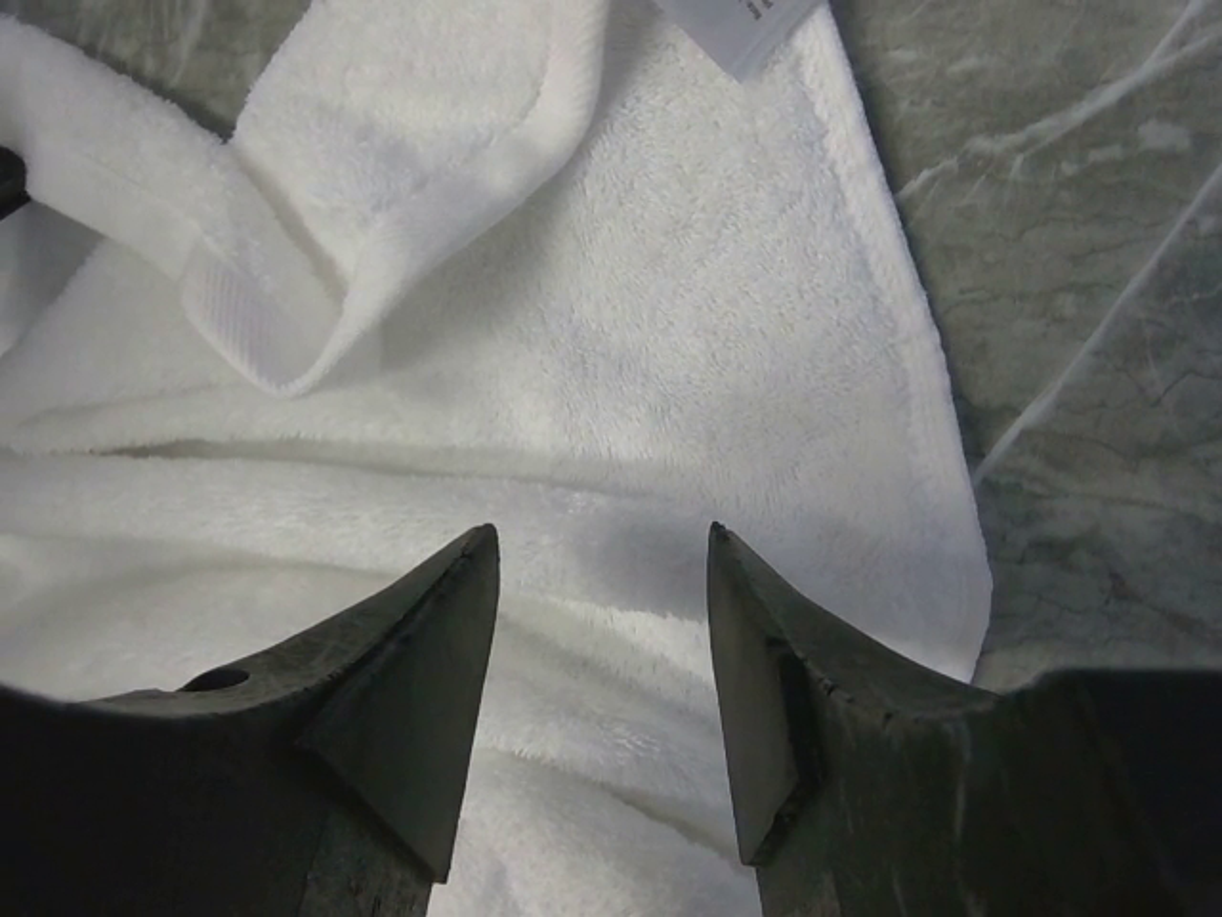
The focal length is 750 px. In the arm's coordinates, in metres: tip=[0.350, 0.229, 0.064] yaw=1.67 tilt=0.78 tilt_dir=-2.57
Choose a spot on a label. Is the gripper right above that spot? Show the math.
Label: at (736, 33)
Going straight down, the gripper lands at: (688, 492)
Error right in the picture ≈ 0.011 m
Error up in the picture ≈ 0.107 m
Picture right, in the arm's axes = (cos(yaw), sin(yaw)) = (cos(1.67), sin(1.67)) = (-0.099, 0.995)
Picture up, in the arm's axes = (-sin(yaw), cos(yaw)) = (-0.995, -0.099)
Move = error right × picture right + error up × picture up = 0.011 × (-0.099, 0.995) + 0.107 × (-0.995, -0.099) = (-0.108, 0.000) m
Goal = tip + move = (0.350, 0.229) + (-0.108, 0.000) = (0.242, 0.229) m
Length of the move = √((-0.108)² + 0.000²) = 0.108 m
Lined up (within 0.02 m)? 0.108 ≥ 0.02, so no
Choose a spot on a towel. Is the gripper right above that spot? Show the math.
Towel: at (575, 287)
Going straight down, the gripper lands at: (688, 492)
Error right in the picture ≈ -0.032 m
Error up in the picture ≈ 0.051 m
Picture right, in the arm's axes = (cos(yaw), sin(yaw)) = (cos(1.67), sin(1.67)) = (-0.099, 0.995)
Picture up, in the arm's axes = (-sin(yaw), cos(yaw)) = (-0.995, -0.099)
Move = error right × picture right + error up × picture up = -0.032 × (-0.099, 0.995) + 0.051 × (-0.995, -0.099) = (-0.048, -0.037) m
Goal = tip + move = (0.350, 0.229) + (-0.048, -0.037) = (0.302, 0.192) m
Length of the move = √((-0.048)² + (-0.037)²) = 0.061 m
Lined up (within 0.02 m)? 0.061 ≥ 0.02, so no
